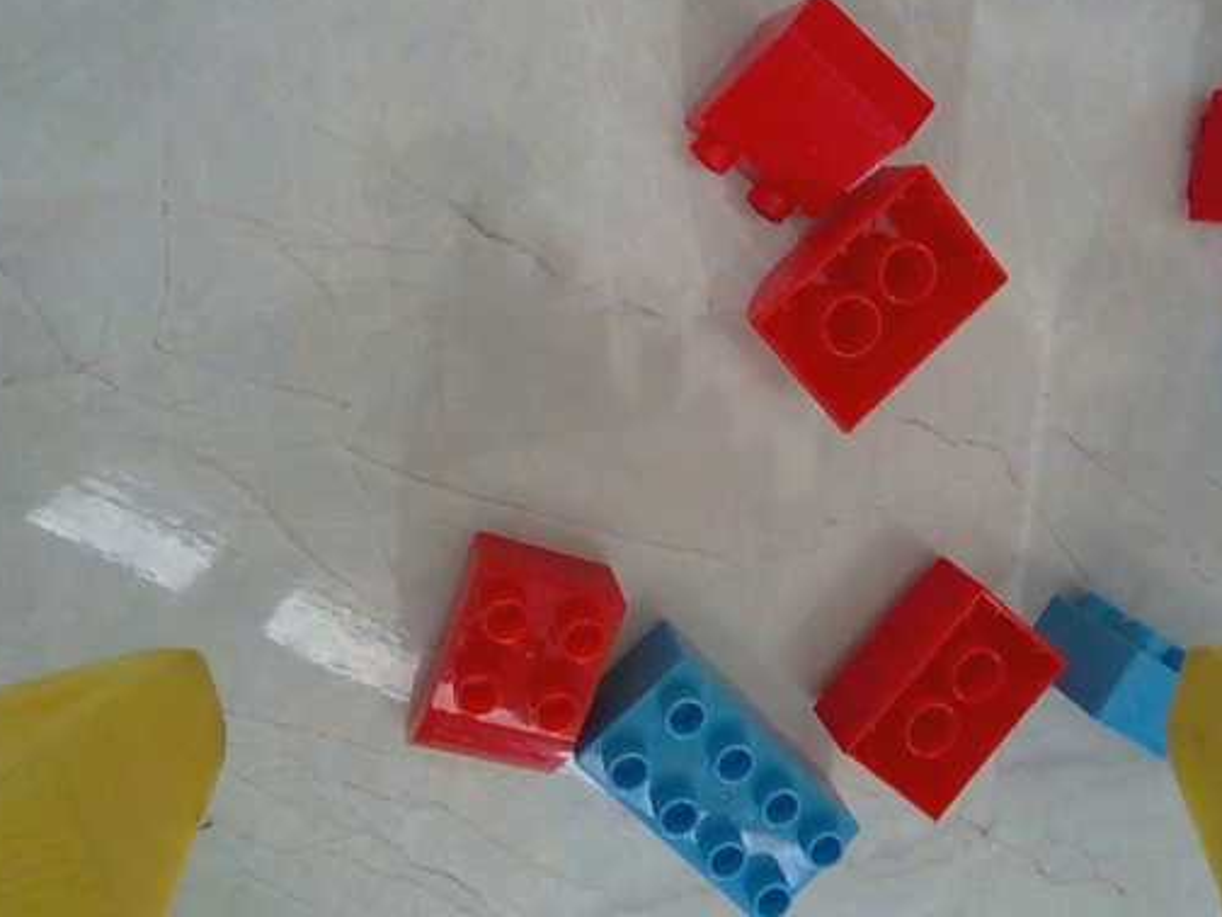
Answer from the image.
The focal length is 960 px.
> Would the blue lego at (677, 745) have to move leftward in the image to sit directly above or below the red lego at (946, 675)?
no
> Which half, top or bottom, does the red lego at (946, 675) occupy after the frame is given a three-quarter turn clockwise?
top
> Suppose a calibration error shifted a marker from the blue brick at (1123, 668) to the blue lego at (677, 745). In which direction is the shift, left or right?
left
